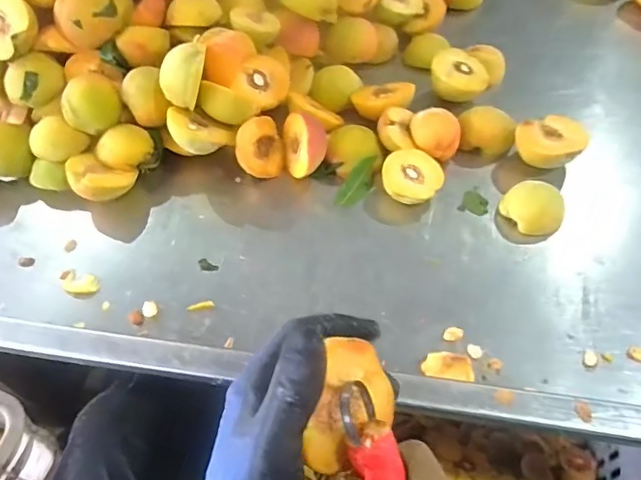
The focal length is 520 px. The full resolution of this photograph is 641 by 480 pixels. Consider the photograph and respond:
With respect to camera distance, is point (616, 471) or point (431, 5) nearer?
point (616, 471)

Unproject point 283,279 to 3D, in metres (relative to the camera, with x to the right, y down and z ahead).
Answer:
(-0.034, 0.035, 0.463)

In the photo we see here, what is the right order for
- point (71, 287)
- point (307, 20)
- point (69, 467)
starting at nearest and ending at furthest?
point (69, 467) → point (71, 287) → point (307, 20)

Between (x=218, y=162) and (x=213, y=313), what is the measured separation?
17.5 cm

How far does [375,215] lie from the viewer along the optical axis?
505 mm

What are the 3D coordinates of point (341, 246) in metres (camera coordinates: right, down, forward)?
(0.019, 0.006, 0.482)

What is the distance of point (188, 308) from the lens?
44.4 centimetres

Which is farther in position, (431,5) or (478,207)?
(431,5)

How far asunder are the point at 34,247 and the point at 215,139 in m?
0.204

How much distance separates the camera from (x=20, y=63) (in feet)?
1.703

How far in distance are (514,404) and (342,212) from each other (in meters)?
0.233

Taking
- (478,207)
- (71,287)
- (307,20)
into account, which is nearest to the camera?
(71,287)

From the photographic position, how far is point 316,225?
1.631ft

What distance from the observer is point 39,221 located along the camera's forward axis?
50.6 centimetres

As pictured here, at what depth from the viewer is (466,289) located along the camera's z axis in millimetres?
460

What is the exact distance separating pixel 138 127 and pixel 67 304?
0.193m

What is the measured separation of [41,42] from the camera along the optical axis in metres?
0.523

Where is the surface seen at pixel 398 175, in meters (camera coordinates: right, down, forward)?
(0.073, -0.061, 0.503)

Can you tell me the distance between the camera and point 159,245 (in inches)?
19.19

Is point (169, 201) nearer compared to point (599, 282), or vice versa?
point (599, 282)

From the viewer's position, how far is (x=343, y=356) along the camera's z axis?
28.1 cm

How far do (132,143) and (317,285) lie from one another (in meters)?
0.242

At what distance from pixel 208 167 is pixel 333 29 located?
0.226 metres
